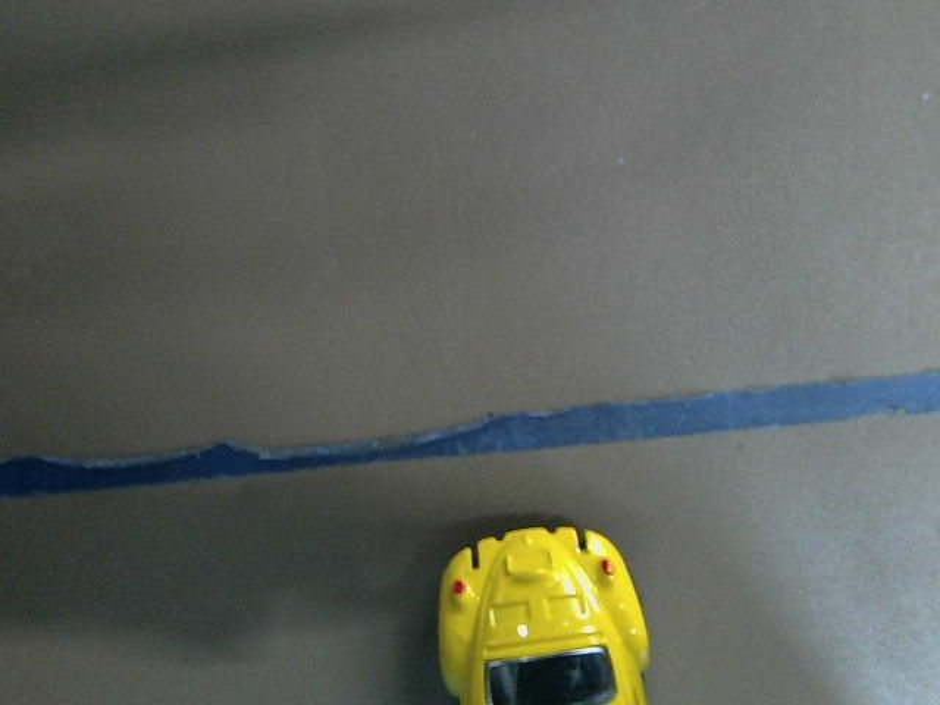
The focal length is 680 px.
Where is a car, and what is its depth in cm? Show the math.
Pixel: (539, 616)
Edges: (439, 616), (642, 616)
Apparent size = 642 − 439 = 203 px
Real size ≈ 4.4 cm
Depth = focal length × real size ÷ apparent size = 680 × 4.4 ÷ 203 = 14.7 cm
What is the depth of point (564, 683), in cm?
13.4
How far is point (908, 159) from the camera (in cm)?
14.5
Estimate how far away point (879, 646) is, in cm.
17.4
